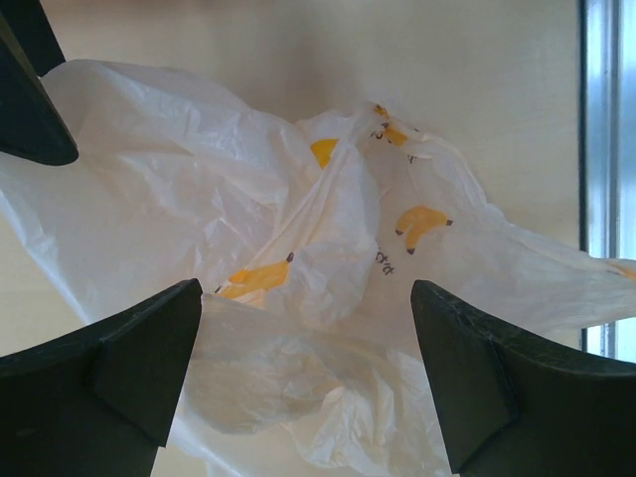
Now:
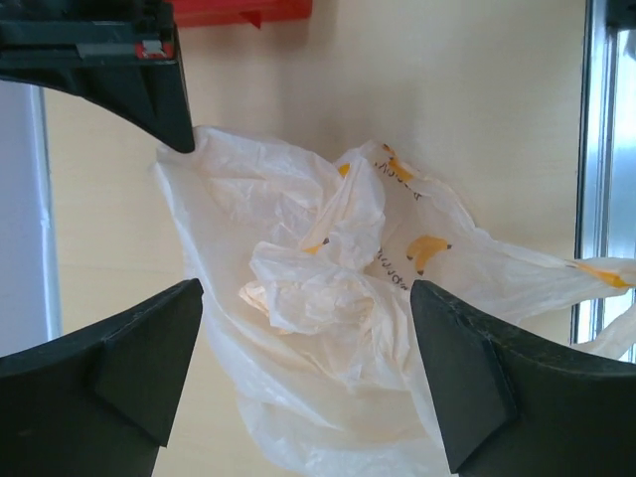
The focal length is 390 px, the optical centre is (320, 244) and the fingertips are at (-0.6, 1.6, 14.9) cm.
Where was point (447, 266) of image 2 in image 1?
[445, 247]
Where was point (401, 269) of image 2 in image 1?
[388, 246]
